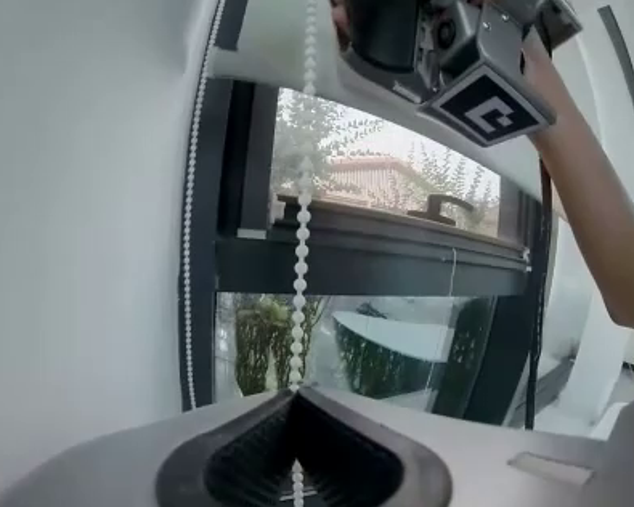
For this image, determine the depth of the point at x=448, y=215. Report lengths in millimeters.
451 mm
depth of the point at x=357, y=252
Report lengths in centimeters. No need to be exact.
32 cm
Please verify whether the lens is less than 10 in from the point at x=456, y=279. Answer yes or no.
no
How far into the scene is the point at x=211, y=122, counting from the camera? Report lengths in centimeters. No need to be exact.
20 cm
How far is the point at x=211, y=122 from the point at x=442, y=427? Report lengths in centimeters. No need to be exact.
27 cm
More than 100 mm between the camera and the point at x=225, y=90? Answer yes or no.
yes
